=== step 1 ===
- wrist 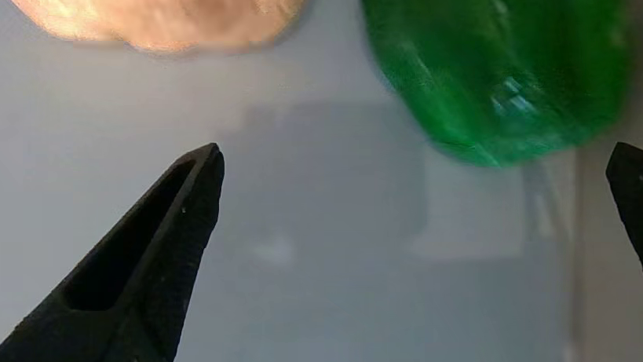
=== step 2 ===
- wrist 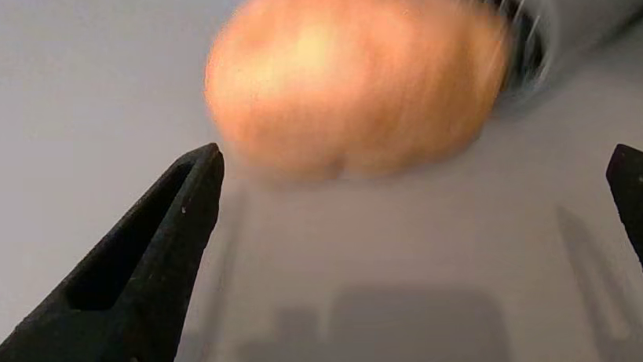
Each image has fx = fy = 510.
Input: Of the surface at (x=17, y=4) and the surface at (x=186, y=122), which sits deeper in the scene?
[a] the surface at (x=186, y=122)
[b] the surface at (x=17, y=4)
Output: b
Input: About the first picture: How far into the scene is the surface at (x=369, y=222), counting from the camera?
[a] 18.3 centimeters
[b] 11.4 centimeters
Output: a
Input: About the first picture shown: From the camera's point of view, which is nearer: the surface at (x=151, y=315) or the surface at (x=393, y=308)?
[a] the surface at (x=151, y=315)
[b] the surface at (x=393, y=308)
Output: a
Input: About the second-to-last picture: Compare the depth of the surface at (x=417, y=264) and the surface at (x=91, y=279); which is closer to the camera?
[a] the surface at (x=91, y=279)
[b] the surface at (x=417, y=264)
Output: a
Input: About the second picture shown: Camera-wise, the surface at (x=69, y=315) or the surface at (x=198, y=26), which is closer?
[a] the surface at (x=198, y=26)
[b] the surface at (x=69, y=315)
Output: b
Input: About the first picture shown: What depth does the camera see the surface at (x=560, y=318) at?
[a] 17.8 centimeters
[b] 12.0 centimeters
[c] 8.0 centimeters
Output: a
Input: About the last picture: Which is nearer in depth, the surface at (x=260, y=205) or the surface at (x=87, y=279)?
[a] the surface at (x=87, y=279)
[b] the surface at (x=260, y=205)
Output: a
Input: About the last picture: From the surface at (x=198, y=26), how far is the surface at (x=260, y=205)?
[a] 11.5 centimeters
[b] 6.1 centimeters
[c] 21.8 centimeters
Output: a
